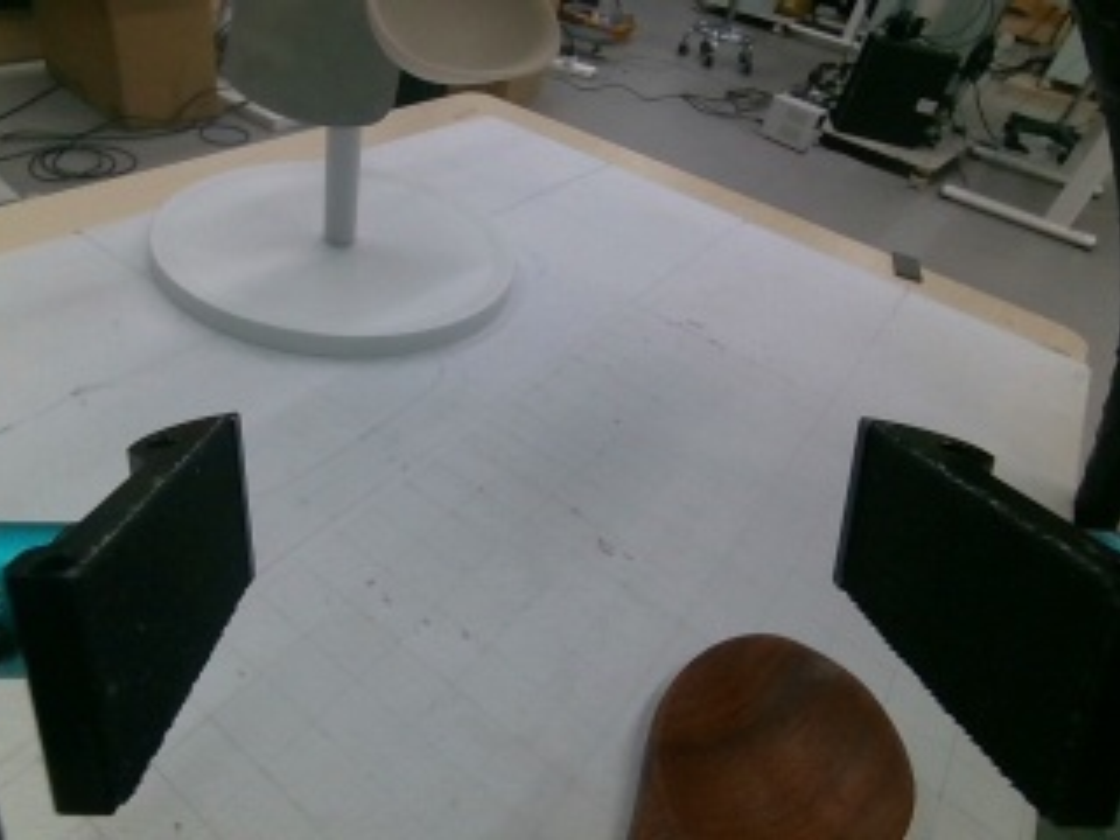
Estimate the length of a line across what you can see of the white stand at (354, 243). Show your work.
Actual size ≈ 20.1 cm
Endpoints: (152, 243), (502, 243)
Size in pixels = 502 - 152 = 350 px
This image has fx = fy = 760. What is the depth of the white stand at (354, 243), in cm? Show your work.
Depth = focal length · actual size / size in pixels = 760 · 20.1 / 350 = 43.6 cm
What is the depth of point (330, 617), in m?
0.262
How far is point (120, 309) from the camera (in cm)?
37.9
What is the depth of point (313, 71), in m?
0.342
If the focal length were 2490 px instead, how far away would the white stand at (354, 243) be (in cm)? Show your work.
Depth = focal length · actual size / size in pixels = 2490 · 20.1 / 350 = 143.0 cm
